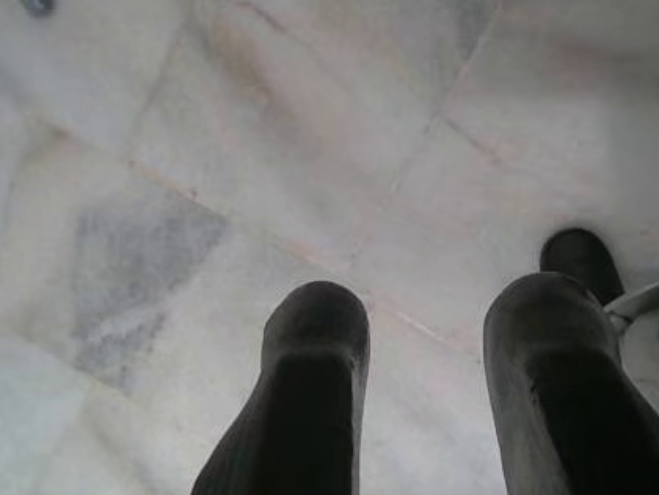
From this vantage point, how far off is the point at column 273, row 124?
635 mm
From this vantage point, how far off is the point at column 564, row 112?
566 mm
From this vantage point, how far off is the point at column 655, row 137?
549 mm
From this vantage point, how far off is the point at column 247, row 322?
668 mm
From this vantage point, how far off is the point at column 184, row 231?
673 mm
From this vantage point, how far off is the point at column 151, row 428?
716 mm
